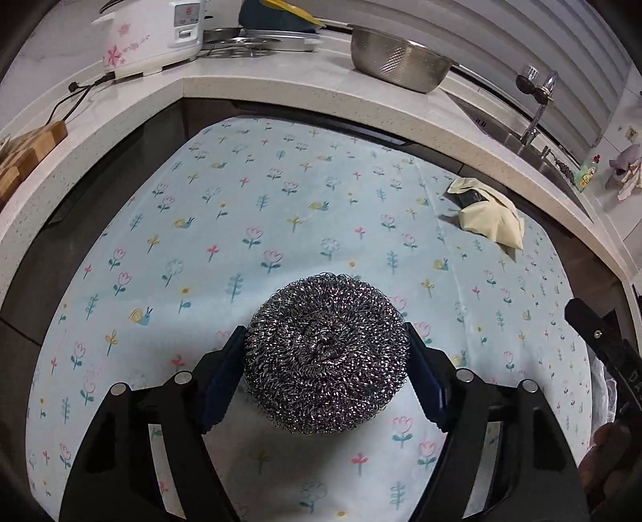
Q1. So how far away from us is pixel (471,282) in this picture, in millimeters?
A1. Roughly 224mm.

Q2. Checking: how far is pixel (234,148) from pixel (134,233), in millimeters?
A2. approx 172mm

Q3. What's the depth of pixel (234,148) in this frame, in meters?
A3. I'd estimate 0.290m.

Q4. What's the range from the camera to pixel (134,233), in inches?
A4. Depth: 7.4in.

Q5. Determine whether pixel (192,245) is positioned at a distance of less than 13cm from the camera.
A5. no

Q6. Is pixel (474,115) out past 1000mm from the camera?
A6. no

